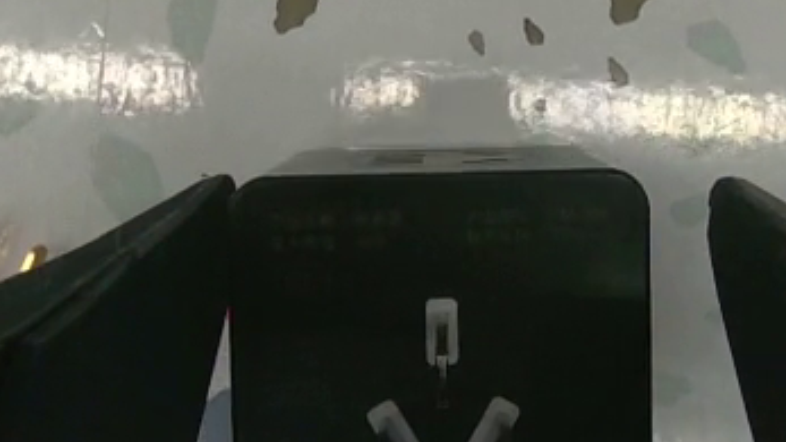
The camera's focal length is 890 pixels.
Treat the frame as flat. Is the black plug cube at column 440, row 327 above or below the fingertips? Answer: Below.
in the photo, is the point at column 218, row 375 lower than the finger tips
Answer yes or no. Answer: Yes.
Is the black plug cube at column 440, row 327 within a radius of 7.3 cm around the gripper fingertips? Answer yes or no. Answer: Yes.
